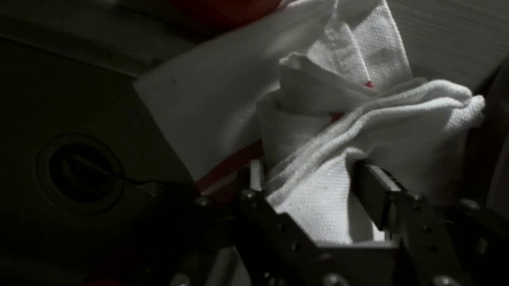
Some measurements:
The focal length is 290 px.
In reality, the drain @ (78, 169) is 0.11 meters wide.
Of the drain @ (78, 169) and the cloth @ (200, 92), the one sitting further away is the drain.
